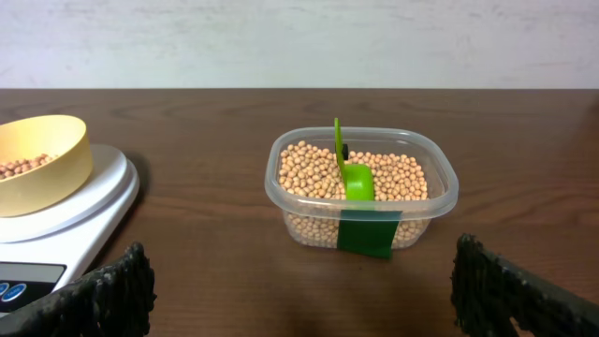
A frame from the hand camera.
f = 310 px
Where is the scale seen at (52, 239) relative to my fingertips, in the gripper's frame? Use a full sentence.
The hand-frame displacement from the fingertips to the scale seen at (52, 239) is 216 millimetres to the left, 97 millimetres down and 141 millimetres forward.
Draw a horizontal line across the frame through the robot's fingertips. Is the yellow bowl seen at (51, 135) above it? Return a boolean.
True.
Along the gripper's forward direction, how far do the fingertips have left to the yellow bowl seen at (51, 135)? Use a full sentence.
The axial distance from the jaws to the yellow bowl is 233 millimetres.
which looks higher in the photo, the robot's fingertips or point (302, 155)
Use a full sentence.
In the photo, point (302, 155) appears higher than the robot's fingertips.
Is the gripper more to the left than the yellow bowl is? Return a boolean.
false
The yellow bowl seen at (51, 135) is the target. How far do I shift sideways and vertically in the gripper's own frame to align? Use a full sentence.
Aligning the claw with the yellow bowl seen at (51, 135) in the tool frame takes 265 millimetres to the left and 32 millimetres down.
